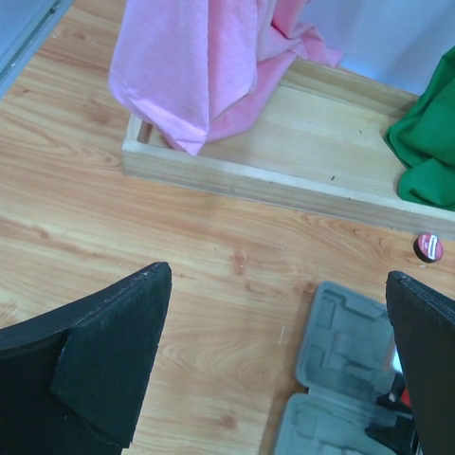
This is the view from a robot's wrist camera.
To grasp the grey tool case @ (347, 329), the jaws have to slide right.
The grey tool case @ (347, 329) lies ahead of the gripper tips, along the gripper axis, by 0.112 m.
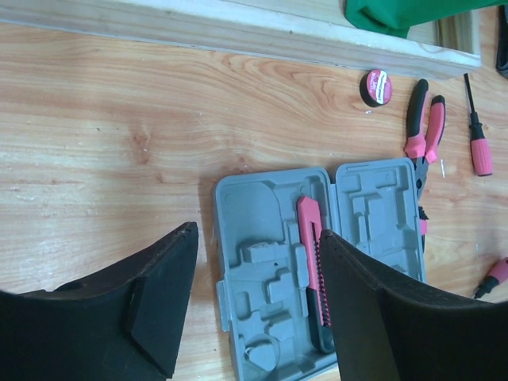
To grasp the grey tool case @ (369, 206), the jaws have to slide right.
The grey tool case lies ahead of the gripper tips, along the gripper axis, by 0.129 m.
